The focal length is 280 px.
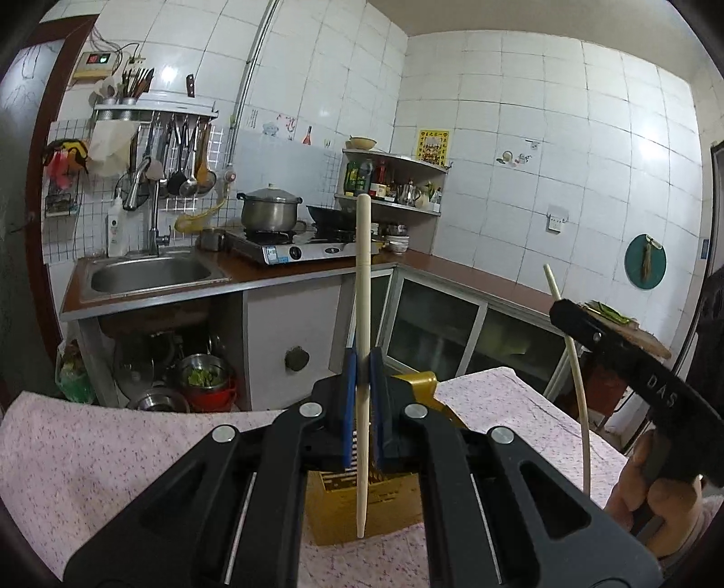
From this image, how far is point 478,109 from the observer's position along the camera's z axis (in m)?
1.576

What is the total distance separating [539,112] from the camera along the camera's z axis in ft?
4.309

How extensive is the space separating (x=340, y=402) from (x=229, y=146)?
1416 millimetres

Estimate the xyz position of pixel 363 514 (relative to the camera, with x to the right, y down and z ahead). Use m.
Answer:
(0.001, 0.133, 0.126)

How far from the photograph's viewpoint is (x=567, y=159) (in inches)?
50.49

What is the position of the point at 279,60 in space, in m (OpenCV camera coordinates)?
(-0.452, -1.255, 1.107)

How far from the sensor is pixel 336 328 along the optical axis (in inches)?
56.46

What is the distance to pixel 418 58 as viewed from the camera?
173.9 cm

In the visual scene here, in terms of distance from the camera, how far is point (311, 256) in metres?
1.127

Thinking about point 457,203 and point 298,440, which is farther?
point 457,203

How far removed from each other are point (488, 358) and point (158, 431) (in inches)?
56.35

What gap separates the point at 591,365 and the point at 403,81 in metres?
2.478

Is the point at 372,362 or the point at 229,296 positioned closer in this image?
the point at 372,362

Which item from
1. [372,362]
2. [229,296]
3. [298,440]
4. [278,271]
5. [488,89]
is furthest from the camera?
[488,89]

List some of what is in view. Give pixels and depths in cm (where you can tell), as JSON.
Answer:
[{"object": "pot", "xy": [269, 211], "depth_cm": 105.4}, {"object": "pink speckled cloth", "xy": [113, 457]}, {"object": "gas stove", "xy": [294, 249], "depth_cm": 106.0}, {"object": "steel sink", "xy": [150, 274], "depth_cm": 76.3}, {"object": "pale chopstick", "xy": [363, 281], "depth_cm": 12.4}, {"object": "corner shelf", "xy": [394, 181], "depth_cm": 189.8}]

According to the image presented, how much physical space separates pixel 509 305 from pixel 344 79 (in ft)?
5.635

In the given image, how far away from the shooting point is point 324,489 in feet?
0.523

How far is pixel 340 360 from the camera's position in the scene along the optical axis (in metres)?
1.455
